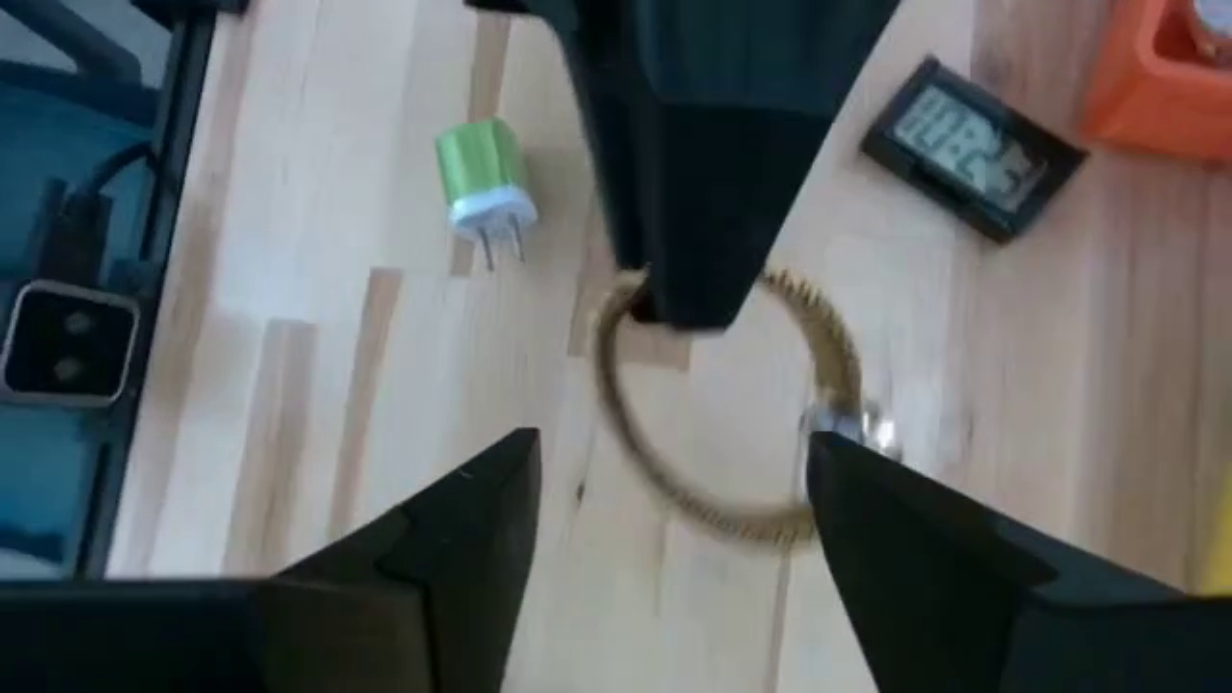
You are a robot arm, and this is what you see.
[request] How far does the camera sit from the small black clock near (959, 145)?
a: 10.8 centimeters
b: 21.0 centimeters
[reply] b
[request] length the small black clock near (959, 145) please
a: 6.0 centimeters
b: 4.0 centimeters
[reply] a
